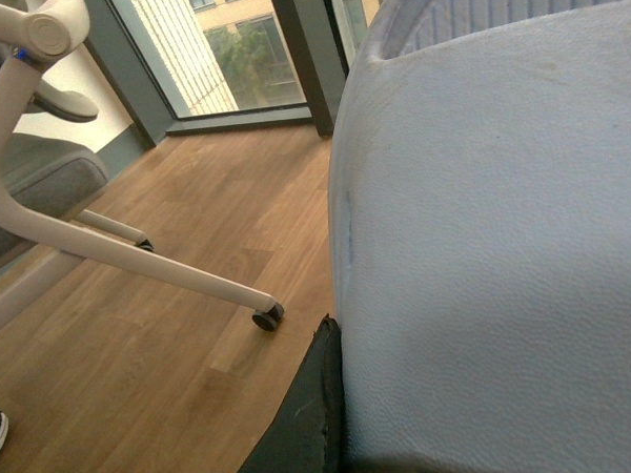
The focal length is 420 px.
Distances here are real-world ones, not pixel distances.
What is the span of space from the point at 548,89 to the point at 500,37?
0.053ft

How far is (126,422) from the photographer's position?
0.73 metres

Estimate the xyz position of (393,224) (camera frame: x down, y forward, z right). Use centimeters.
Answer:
(-0.2, 6.9, 1.3)

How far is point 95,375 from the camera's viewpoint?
2.757 feet

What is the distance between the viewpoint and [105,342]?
0.91m

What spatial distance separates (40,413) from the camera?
2.677 ft

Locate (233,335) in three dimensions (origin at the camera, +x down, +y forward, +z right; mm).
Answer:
(191, 801, -157)

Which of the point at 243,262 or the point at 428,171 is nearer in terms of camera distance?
the point at 428,171

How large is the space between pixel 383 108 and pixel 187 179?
1409 mm

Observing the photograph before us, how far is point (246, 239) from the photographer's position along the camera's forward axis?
1.02m

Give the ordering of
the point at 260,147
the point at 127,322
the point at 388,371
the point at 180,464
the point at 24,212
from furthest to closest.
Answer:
the point at 260,147 → the point at 127,322 → the point at 180,464 → the point at 24,212 → the point at 388,371

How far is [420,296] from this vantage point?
2.52 inches

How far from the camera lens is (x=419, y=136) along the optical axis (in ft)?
0.23

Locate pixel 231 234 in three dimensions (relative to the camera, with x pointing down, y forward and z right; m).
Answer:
(-0.004, 1.059, -0.212)

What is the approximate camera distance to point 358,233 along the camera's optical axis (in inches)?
2.88

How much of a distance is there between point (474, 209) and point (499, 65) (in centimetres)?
2.7

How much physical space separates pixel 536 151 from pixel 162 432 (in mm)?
773

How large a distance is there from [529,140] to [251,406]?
2.275 ft

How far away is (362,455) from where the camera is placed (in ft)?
0.21

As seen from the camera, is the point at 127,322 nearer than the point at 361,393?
No

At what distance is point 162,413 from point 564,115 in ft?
2.61

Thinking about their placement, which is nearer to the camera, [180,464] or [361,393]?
[361,393]

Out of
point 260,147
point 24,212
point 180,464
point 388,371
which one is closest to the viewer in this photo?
point 388,371
